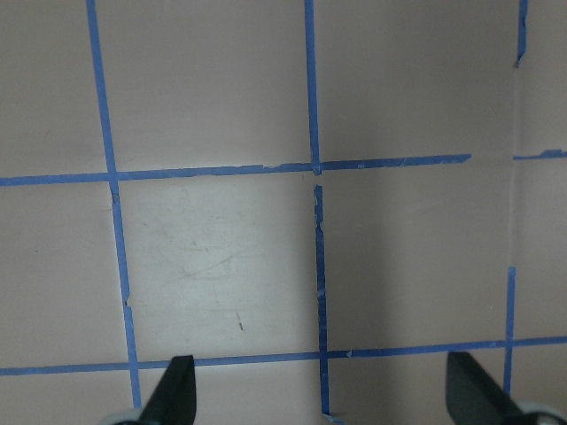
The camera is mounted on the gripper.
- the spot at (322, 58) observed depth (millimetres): 469
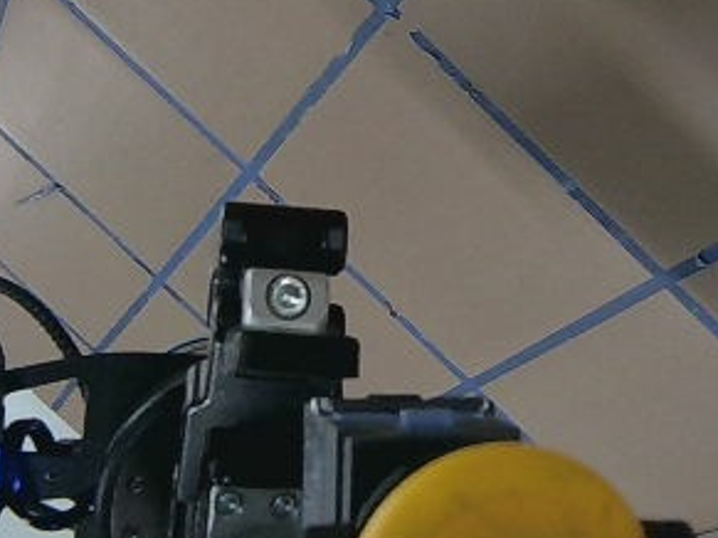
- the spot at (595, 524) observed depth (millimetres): 139
